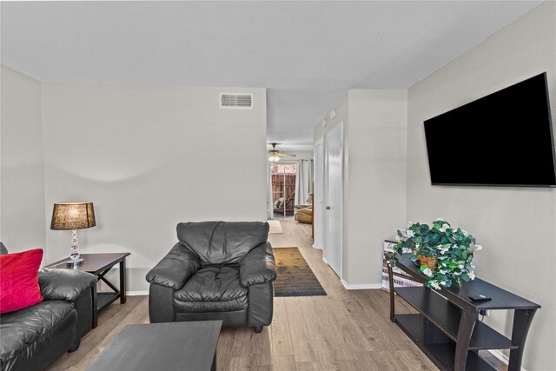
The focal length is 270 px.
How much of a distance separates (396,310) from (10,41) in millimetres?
4222

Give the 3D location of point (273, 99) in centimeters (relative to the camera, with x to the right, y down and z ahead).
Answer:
(-7, -120, 371)

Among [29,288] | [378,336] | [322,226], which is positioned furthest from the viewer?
[322,226]

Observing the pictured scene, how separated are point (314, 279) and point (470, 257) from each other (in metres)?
2.09

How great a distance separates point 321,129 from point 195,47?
2988 millimetres

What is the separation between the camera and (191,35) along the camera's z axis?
206 centimetres

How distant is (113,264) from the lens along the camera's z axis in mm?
2697

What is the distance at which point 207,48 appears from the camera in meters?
2.26

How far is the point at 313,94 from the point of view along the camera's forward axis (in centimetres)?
347

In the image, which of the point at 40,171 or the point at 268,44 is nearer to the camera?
the point at 268,44

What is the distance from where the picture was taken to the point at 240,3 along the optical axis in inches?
66.9

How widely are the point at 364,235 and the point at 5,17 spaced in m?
3.76

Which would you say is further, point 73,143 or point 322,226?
point 322,226

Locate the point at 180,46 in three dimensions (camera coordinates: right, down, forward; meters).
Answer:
(-0.82, -1.17, 2.23)

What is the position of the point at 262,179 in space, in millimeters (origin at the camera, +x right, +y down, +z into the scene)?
(-189, -76, 3312)

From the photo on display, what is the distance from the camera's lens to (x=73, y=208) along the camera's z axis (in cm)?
261

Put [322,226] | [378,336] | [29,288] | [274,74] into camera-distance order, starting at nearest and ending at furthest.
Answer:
[29,288] → [378,336] → [274,74] → [322,226]

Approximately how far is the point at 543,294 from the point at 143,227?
11.9ft

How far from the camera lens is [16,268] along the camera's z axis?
1820 millimetres

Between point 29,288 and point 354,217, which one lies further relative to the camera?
point 354,217

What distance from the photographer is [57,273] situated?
2129 millimetres

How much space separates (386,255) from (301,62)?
7.40 ft

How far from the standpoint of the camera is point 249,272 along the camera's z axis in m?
2.32
